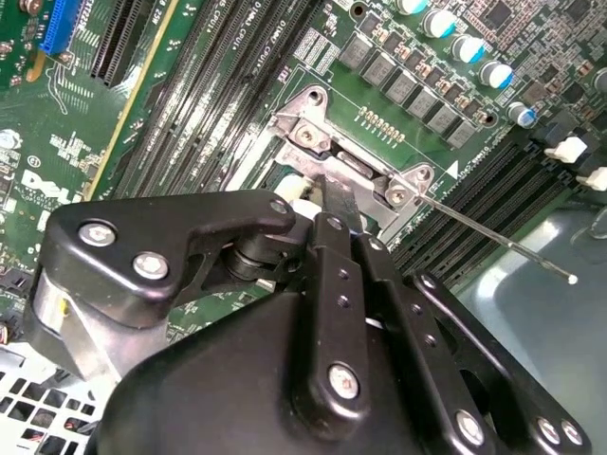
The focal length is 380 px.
Question: is the spot at pixel column 325, row 200 behind the spot at pixel column 128, row 266 depth-wise
Answer: yes

Question: What's the distance to the spot at pixel column 86, row 316 from the camera position?
Answer: 3in

Question: Looking at this photo, what's the depth of the spot at pixel column 565, row 35?
Answer: 5in

Question: Depth to the spot at pixel column 376, row 321, please.
Answer: 4in

Question: Along the viewing direction, how far away is the spot at pixel column 446, row 25?
Answer: 5in

